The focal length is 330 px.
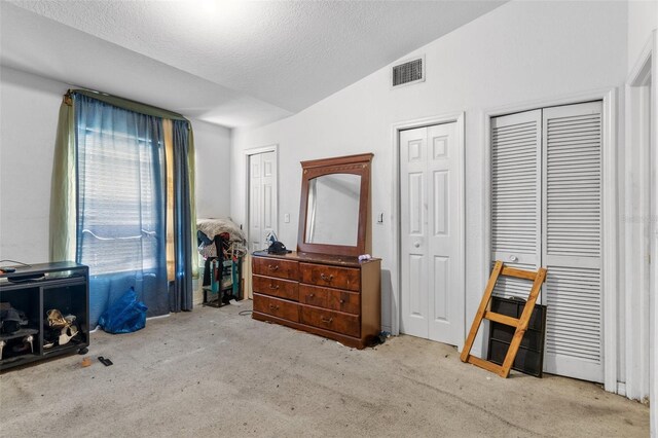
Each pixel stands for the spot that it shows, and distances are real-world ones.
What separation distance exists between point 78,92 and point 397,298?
3783mm

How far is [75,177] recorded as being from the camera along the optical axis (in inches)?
129

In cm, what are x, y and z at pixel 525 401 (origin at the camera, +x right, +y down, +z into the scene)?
(126, 116, 209)

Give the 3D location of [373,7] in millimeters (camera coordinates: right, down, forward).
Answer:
(331, -1564, 2430)

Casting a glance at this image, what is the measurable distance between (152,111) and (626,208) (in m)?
4.55

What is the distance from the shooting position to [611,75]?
2.25 m

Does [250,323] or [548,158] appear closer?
[548,158]

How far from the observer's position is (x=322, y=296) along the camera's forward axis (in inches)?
125

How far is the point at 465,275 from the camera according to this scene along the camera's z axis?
9.26 feet

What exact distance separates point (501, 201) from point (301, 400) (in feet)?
7.05

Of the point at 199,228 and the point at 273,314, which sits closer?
the point at 273,314

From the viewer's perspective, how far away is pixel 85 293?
2938 mm

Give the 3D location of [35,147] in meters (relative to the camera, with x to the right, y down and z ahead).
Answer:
(-2.76, -0.67, 3.08)

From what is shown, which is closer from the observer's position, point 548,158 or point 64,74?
point 548,158

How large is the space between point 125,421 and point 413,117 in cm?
314

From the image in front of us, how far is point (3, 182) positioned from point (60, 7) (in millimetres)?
1767

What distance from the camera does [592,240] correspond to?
7.71ft

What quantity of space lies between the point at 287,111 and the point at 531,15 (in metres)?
2.54

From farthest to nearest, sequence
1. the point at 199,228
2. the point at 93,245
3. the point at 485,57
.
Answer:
1. the point at 199,228
2. the point at 93,245
3. the point at 485,57

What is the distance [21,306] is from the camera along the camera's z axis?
2779 mm

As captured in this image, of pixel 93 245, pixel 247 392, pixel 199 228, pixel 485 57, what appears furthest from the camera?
pixel 199 228

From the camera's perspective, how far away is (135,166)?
375 cm

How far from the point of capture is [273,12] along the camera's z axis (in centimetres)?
233
